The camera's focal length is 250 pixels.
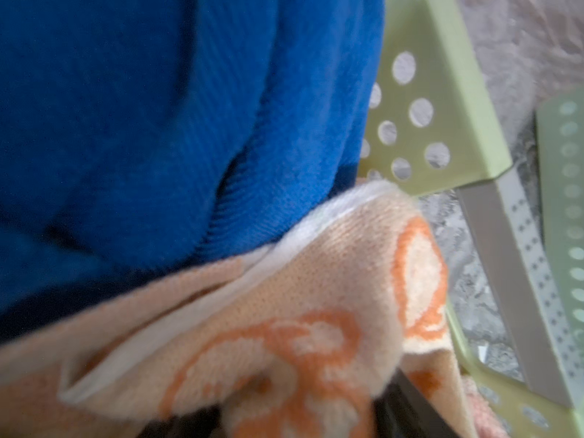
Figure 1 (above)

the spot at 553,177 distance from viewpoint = 21 centimetres
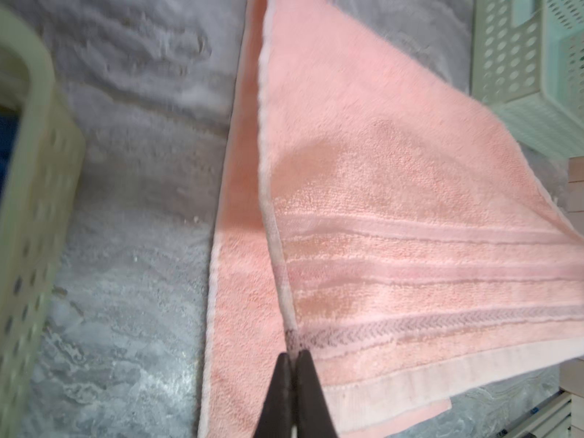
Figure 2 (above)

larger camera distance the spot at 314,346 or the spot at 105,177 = the spot at 105,177
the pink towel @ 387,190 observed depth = 16 centimetres
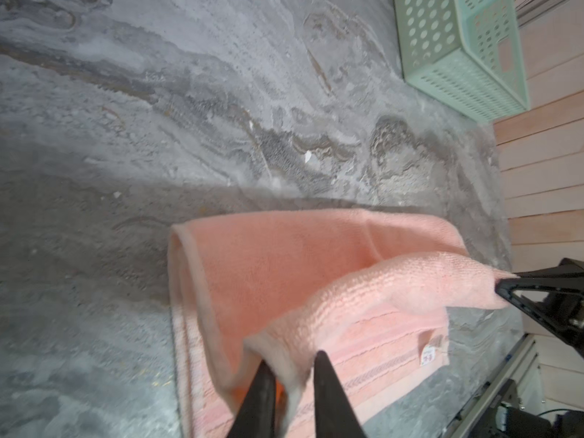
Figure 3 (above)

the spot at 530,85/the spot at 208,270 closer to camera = the spot at 208,270
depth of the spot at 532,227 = 61 centimetres
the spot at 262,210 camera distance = 21 centimetres
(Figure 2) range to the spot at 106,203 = 16 centimetres
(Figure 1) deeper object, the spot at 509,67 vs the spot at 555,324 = the spot at 509,67
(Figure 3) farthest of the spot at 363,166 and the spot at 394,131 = the spot at 394,131
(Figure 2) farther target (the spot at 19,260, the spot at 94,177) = the spot at 94,177
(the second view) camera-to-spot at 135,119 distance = 17 centimetres
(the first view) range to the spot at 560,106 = 21 centimetres
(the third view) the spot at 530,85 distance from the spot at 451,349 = 65 centimetres
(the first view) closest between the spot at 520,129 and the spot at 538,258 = the spot at 538,258
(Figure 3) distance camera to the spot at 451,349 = 36 centimetres
